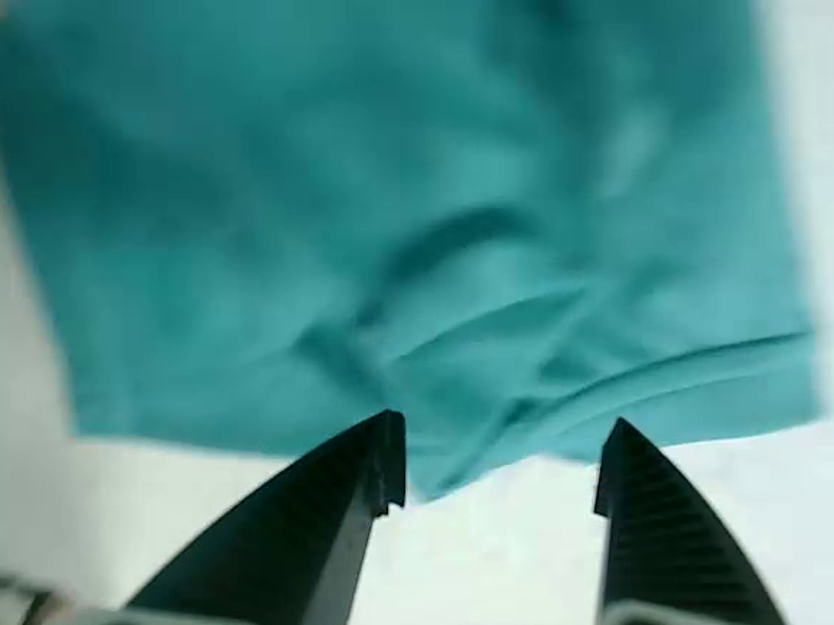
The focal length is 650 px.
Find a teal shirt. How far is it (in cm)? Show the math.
Pixel: (396, 186)
Opposite edges: (26, 248), (795, 248)
Span in the image = 795 - 26 = 769 px
Real span ≈ 19.9 cm
Depth = focal length · real span / span in the image = 650 · 19.9 / 769 = 16.8 cm
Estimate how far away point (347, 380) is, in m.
0.184
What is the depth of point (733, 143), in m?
0.150
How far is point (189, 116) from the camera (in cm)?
15.4
